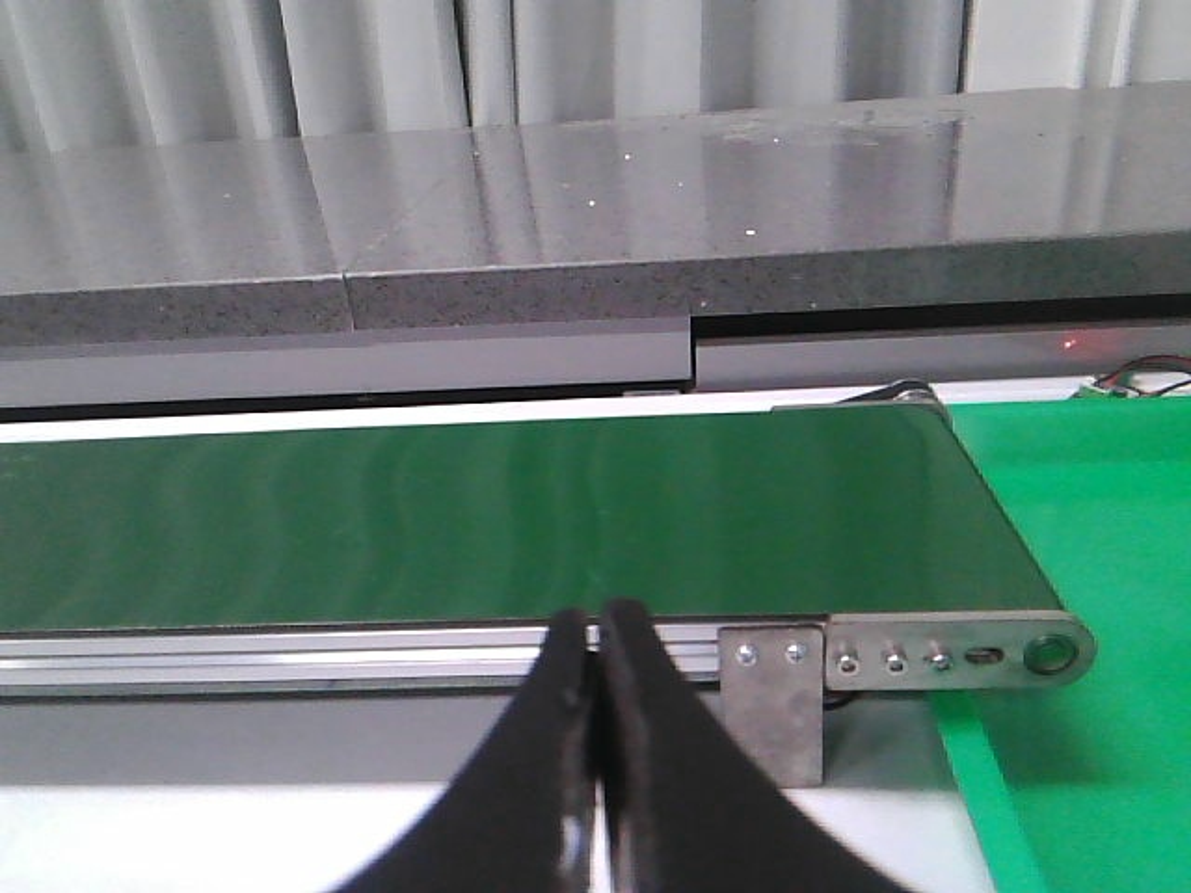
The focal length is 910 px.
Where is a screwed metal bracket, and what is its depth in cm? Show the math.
Location: (771, 665)
Opposite edges: (722, 706), (823, 706)
Span in pixels = 823 - 722 = 101 px
True span ≈ 3.3 cm
Distance from the camera = focal length * true span / span in pixels = 910 * 3.3 / 101 = 29.7 cm
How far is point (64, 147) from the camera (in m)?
1.23
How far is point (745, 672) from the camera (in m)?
0.30
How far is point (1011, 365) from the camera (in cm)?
60.5
